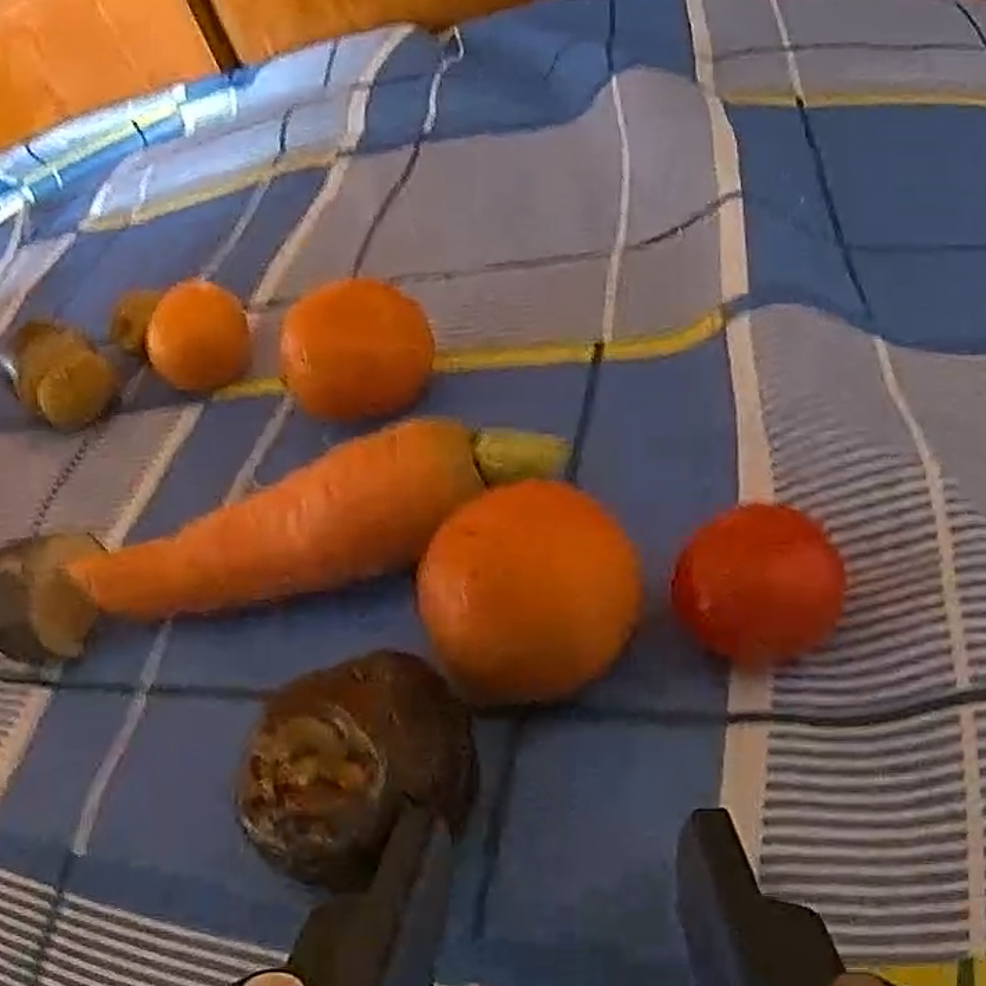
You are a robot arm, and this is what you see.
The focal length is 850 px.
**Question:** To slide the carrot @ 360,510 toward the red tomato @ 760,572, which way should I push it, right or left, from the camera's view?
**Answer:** right

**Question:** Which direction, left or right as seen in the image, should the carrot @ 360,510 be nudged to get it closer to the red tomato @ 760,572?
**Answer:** right

